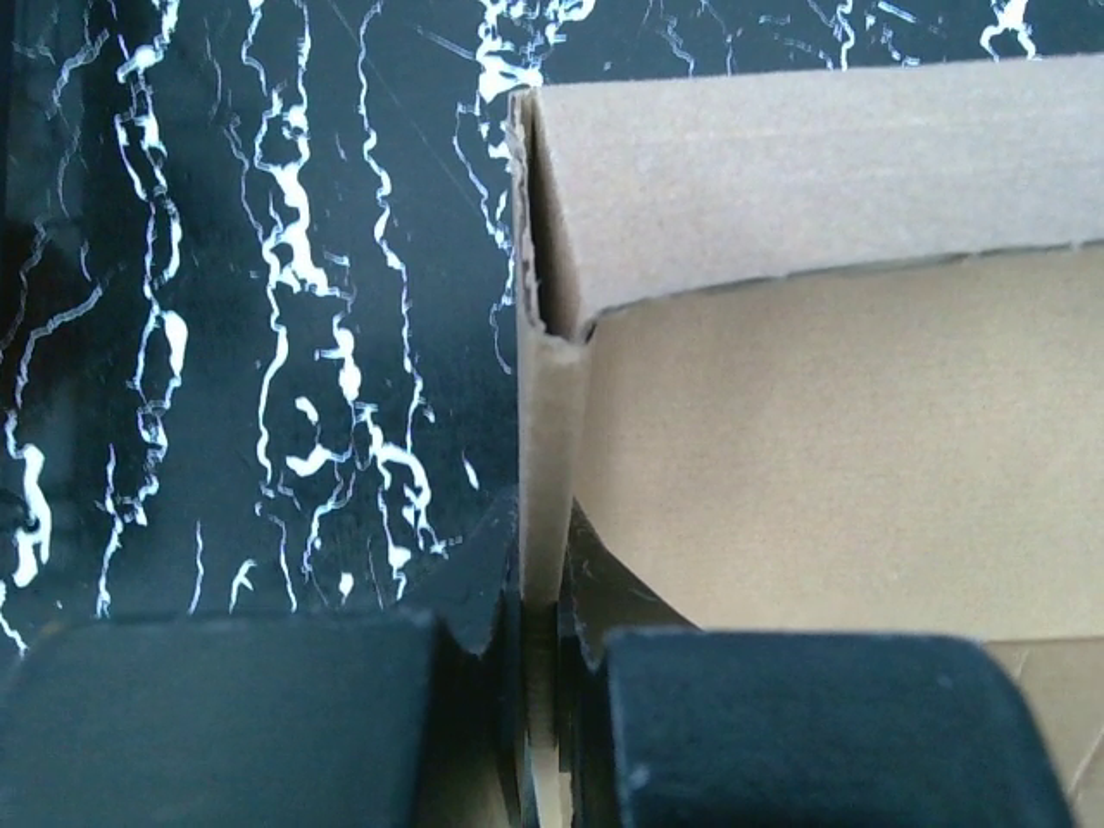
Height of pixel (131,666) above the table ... 20.9 cm
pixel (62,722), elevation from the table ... 21.0 cm
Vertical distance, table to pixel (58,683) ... 21.0 cm
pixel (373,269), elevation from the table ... 0.0 cm
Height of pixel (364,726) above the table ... 20.9 cm
